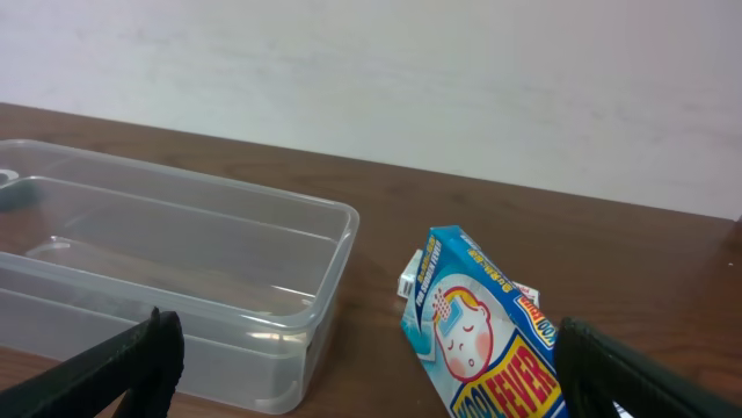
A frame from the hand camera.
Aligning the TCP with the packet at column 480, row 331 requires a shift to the right.
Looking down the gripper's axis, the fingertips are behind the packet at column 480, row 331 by 10 cm.
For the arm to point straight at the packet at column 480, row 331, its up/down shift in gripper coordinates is 9 cm down.
